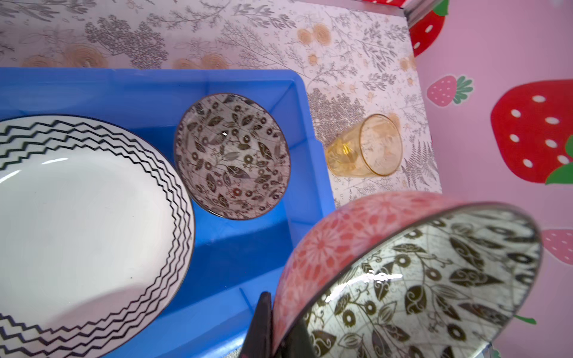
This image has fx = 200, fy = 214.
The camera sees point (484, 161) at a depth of 45 cm.
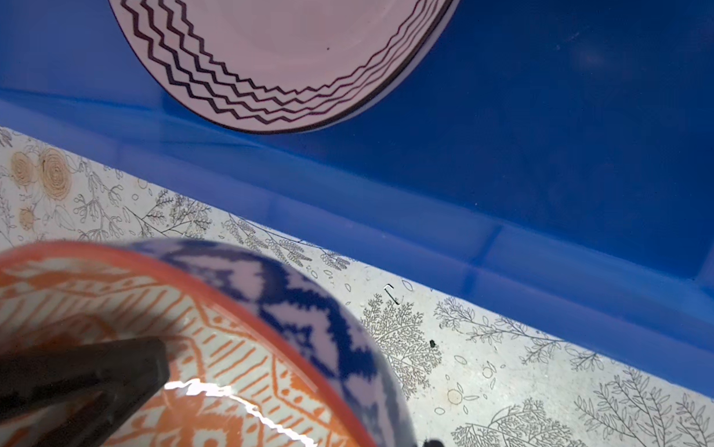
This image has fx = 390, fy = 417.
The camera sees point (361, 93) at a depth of 17 cm.
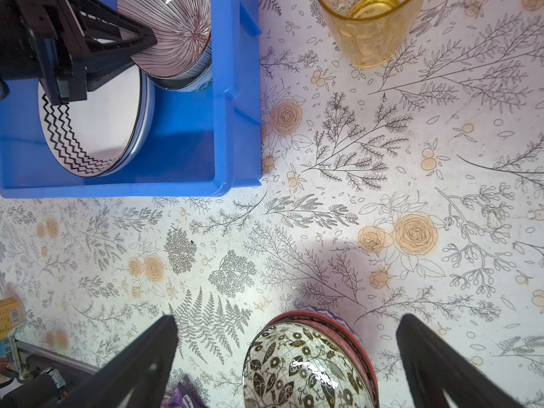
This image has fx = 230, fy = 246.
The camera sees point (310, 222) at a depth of 26 cm.
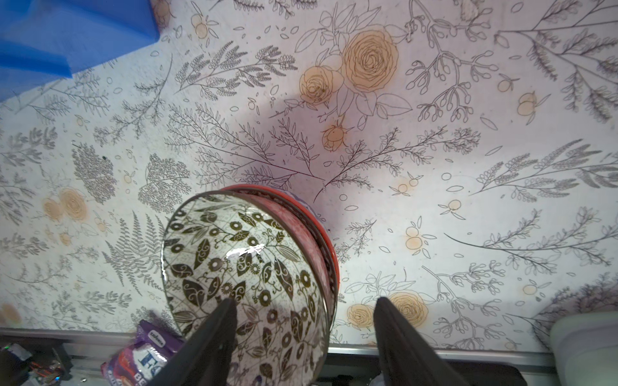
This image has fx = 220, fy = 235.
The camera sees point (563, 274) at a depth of 17 cm.
